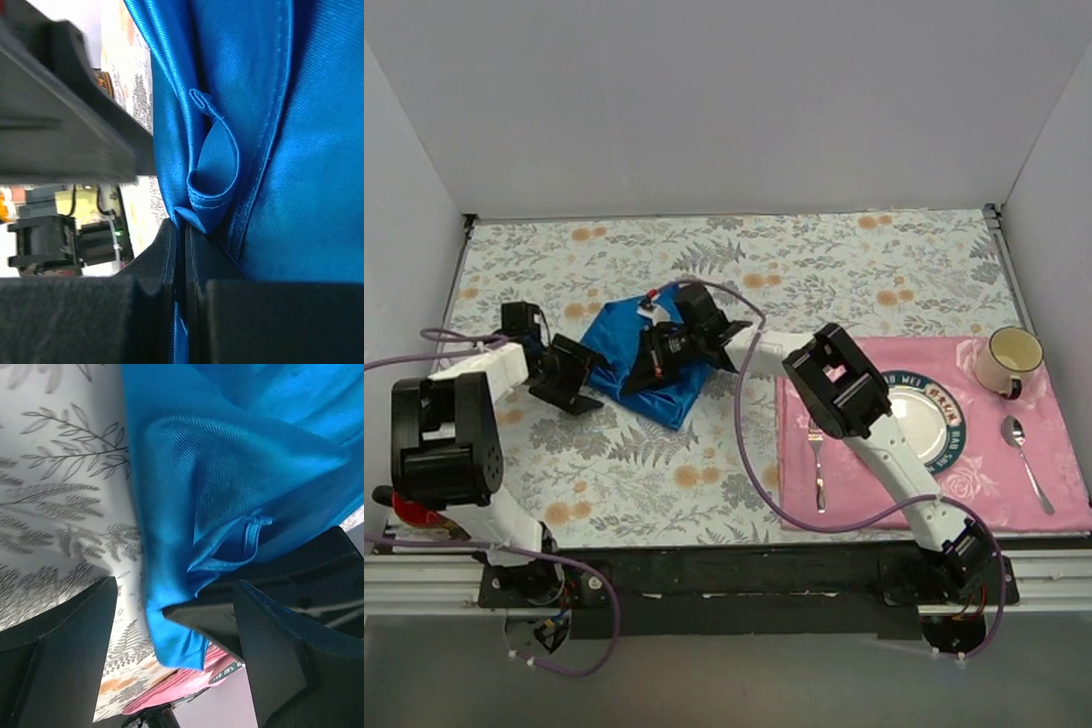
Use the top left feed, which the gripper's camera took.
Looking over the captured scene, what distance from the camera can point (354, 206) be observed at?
0.076 m

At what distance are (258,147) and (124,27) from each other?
0.232 metres

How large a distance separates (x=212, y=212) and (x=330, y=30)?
0.229ft

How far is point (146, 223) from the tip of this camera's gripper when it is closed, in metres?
0.156

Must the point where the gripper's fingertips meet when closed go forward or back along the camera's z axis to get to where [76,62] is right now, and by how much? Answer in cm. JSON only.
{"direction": "forward", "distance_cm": 3.5}

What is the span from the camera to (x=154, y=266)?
8.5cm

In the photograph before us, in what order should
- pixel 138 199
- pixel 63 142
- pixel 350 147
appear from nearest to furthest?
pixel 350 147 → pixel 63 142 → pixel 138 199

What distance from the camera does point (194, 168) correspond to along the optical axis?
126 mm

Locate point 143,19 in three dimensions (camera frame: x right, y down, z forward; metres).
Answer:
(-0.016, -0.066, 0.122)

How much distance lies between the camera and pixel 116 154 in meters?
0.114

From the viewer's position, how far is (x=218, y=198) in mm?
110

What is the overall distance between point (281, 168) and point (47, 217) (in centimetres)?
38.7

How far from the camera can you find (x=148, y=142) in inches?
7.03

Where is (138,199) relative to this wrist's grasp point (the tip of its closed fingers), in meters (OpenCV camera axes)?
(-0.046, -0.002, 0.168)

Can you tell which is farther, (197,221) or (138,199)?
(138,199)

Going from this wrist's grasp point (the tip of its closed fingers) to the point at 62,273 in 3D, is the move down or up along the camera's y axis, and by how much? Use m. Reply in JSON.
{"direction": "down", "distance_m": 0.103}

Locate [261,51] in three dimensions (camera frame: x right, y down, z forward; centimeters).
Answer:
(2.5, -4.1, 9.3)

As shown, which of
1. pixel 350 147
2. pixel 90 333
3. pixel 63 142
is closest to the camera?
pixel 90 333

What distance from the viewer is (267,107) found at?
0.095 metres

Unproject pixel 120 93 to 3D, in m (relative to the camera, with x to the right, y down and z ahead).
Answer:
(-0.071, -0.101, 0.343)

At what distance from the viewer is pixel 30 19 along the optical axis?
0.170 m

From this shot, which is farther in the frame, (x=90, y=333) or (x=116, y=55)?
(x=116, y=55)

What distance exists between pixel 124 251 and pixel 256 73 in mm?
375

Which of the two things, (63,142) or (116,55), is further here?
(116,55)

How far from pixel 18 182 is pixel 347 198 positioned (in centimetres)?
11.3

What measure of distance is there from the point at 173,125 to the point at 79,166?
44mm

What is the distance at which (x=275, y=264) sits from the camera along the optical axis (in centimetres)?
10.6
